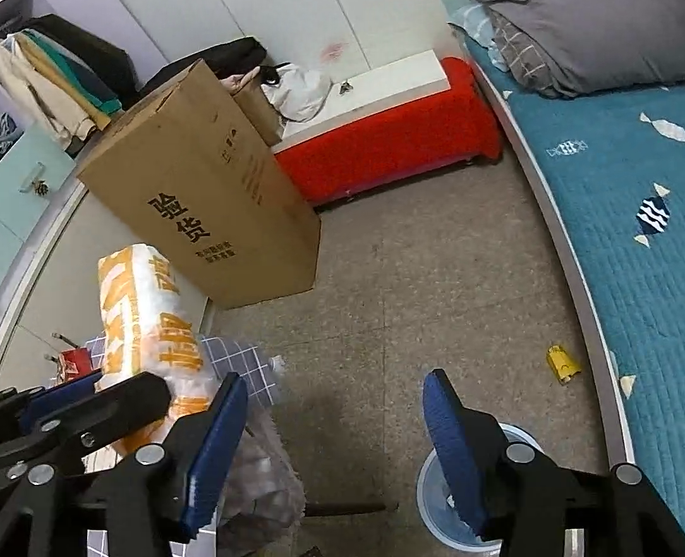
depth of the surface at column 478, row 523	0.063 m.
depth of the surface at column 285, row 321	1.387 m.
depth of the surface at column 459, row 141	1.286 m.
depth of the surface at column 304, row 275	1.388 m.
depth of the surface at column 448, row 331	1.087 m.
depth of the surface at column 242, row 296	1.471 m.
